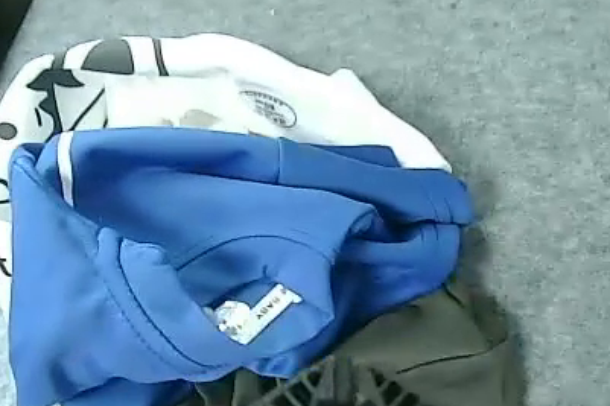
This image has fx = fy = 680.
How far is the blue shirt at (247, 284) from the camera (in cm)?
27.4
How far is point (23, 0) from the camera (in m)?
0.517
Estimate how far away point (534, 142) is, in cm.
36.7
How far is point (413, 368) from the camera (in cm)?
30.2
